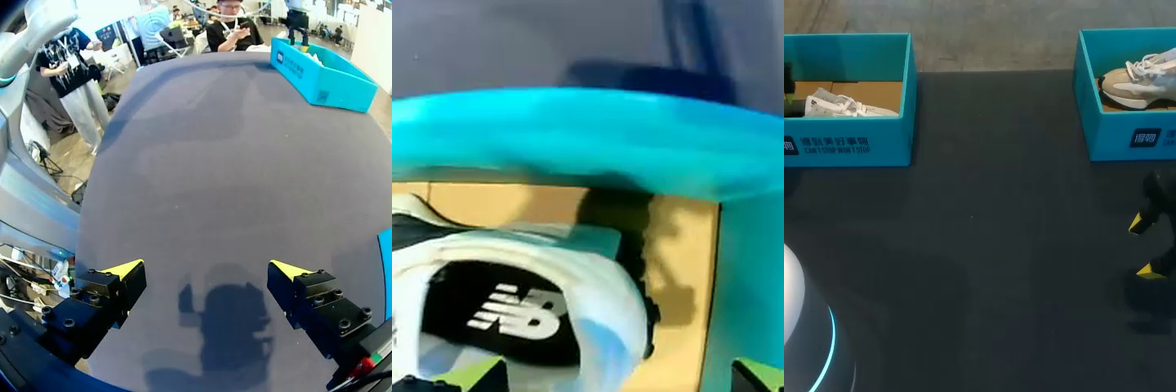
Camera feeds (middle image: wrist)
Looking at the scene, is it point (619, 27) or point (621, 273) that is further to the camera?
point (619, 27)

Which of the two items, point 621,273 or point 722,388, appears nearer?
point 621,273

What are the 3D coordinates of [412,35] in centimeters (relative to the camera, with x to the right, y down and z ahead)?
(-16.7, -15.6, 24.1)

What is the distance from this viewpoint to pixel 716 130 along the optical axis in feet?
0.258

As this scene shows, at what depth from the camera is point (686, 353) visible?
0.202 m

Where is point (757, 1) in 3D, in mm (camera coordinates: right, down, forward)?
(146, -188, 224)

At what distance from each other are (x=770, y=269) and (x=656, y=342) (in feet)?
0.361

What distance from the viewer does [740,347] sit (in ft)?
0.480

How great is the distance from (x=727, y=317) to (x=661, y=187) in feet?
0.297

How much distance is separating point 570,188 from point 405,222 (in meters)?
0.111

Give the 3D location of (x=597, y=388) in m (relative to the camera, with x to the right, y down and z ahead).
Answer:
(0.002, 0.065, 0.094)

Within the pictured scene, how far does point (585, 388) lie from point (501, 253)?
0.210 feet

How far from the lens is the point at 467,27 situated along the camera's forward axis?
0.236 meters

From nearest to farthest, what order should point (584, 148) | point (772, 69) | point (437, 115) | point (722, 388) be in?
point (437, 115) → point (584, 148) → point (722, 388) → point (772, 69)

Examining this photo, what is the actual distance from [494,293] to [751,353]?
146mm

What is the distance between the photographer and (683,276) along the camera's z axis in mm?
207

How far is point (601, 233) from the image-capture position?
0.199m

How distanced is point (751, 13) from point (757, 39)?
3.1 centimetres

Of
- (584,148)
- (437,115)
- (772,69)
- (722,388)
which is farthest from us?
(772,69)

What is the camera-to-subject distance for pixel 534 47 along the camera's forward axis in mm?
230

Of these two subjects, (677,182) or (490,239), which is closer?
(490,239)

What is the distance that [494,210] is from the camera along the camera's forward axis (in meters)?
0.218

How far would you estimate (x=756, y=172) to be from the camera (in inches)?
4.49
